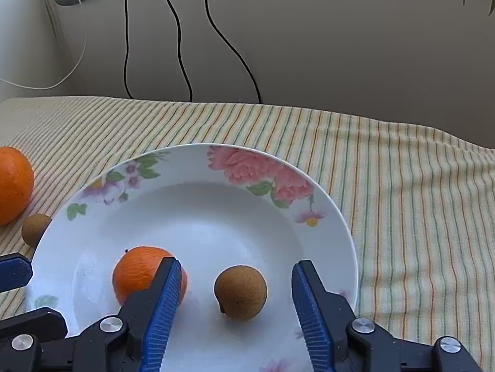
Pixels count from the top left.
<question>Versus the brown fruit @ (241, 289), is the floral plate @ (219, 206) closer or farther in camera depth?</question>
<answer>Farther</answer>
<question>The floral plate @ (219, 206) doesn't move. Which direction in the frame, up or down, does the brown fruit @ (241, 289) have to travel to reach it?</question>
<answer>Up</answer>
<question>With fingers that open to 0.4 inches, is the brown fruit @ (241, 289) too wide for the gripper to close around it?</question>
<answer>Yep</answer>
